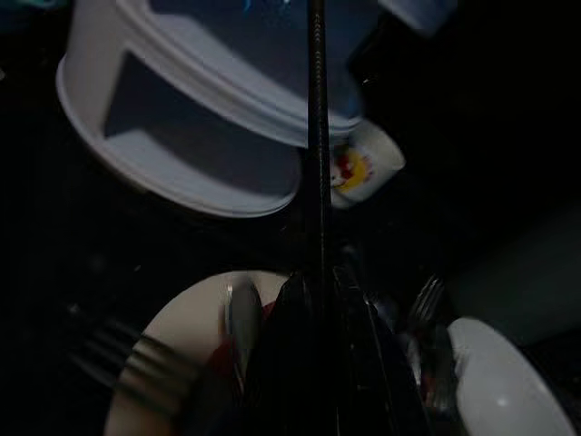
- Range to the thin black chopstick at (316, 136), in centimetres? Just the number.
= 11.1
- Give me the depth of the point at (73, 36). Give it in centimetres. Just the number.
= 23.7
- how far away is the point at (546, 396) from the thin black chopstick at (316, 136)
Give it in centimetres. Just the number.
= 37.5
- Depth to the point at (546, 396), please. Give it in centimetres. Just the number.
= 34.3
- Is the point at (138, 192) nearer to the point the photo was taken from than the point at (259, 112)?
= no
